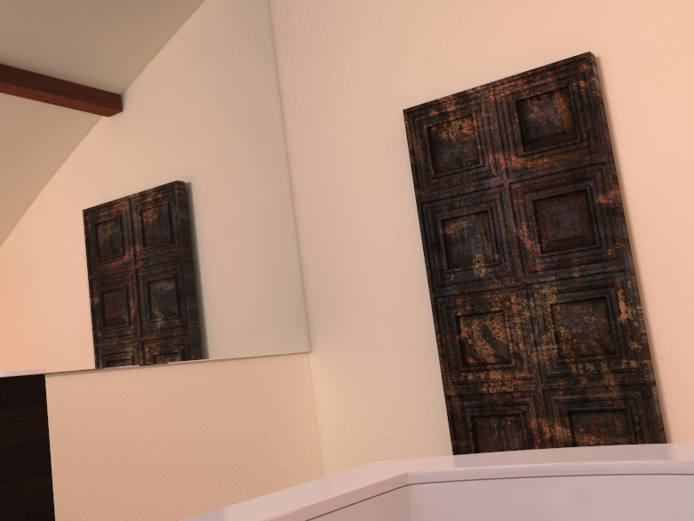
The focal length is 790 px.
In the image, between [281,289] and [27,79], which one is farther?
[281,289]

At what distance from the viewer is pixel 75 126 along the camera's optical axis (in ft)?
7.36

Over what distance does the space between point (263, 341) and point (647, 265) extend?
126 cm

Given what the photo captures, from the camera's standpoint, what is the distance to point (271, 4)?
10.4 feet

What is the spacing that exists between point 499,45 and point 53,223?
4.89ft

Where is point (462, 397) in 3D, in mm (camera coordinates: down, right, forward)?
(437, 367, 2510)

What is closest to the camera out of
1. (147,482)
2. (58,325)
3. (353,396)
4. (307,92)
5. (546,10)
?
(58,325)

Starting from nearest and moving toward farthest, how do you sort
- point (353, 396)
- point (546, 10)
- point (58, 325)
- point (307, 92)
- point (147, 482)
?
point (58, 325) → point (147, 482) → point (546, 10) → point (353, 396) → point (307, 92)

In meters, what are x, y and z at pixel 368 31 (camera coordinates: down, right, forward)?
(-0.83, 0.08, 2.87)

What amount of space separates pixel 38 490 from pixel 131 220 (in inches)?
38.3

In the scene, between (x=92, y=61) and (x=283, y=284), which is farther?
(x=283, y=284)

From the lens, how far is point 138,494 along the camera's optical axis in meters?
2.20

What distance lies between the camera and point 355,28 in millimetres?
2907

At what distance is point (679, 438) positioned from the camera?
2.19m

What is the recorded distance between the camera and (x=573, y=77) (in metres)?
2.36

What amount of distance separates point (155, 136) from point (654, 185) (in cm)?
151

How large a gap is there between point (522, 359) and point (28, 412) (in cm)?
143

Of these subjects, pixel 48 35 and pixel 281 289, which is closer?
pixel 48 35

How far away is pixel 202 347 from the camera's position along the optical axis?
2474 millimetres

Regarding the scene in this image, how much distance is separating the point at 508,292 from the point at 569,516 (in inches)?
59.9

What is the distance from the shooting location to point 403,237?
8.92 feet

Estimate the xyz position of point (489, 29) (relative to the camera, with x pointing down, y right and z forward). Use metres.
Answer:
(-0.76, 0.47, 2.59)

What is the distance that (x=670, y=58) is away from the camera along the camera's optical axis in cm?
226
